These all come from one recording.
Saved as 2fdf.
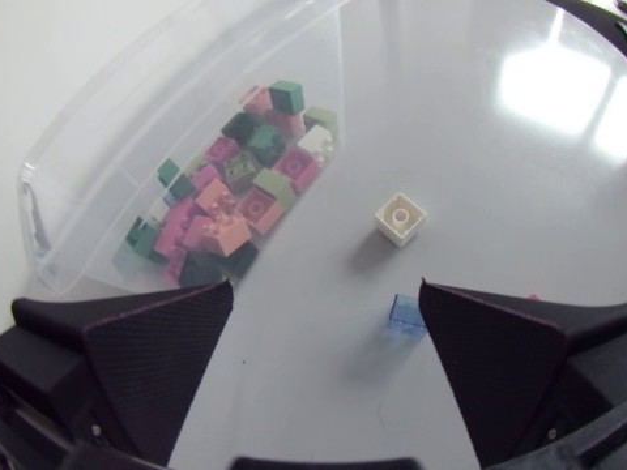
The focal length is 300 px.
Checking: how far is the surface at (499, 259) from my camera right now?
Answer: approx. 21.9 cm
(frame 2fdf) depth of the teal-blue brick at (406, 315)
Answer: approx. 19.2 cm
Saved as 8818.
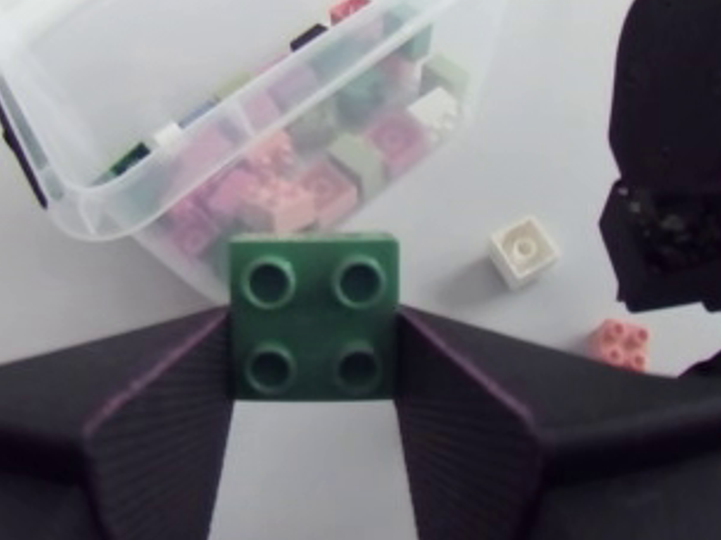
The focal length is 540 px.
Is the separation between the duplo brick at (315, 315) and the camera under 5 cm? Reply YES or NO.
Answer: NO
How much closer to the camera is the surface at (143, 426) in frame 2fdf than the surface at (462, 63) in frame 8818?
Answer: 24.6 cm
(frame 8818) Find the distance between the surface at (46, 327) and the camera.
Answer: approx. 32.9 cm
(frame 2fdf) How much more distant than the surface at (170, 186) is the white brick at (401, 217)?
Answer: approx. 10.4 cm
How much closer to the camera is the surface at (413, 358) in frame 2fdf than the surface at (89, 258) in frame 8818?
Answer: 14.6 cm
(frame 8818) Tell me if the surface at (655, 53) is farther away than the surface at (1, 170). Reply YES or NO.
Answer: NO
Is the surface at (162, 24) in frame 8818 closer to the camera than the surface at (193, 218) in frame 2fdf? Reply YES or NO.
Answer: NO
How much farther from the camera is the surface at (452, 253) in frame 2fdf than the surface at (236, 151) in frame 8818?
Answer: 5.5 cm
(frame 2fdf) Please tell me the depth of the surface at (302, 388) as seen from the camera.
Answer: approx. 21.2 cm
